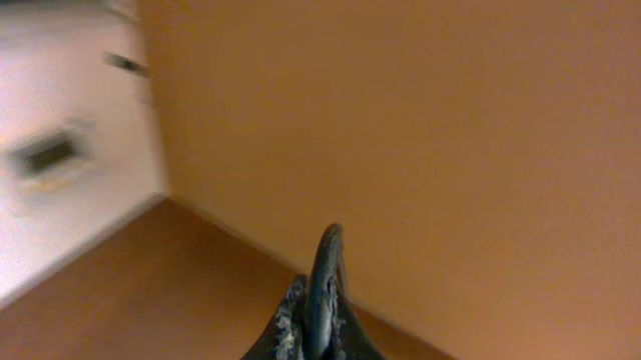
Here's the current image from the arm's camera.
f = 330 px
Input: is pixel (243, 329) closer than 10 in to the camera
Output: no
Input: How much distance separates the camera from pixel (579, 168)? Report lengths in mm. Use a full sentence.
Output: From the lens, pixel (579, 168) is about 323 mm away.
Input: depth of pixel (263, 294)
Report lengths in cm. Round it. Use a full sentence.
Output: The depth of pixel (263, 294) is 60 cm.
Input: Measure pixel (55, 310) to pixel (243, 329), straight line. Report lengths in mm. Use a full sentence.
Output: As the crow flies, pixel (55, 310) to pixel (243, 329) is 302 mm.
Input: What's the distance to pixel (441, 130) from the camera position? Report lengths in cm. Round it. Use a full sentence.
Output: The distance between the lens and pixel (441, 130) is 37 cm.
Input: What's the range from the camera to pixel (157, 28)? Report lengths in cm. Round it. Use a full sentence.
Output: From where the picture was taken, pixel (157, 28) is about 50 cm away.
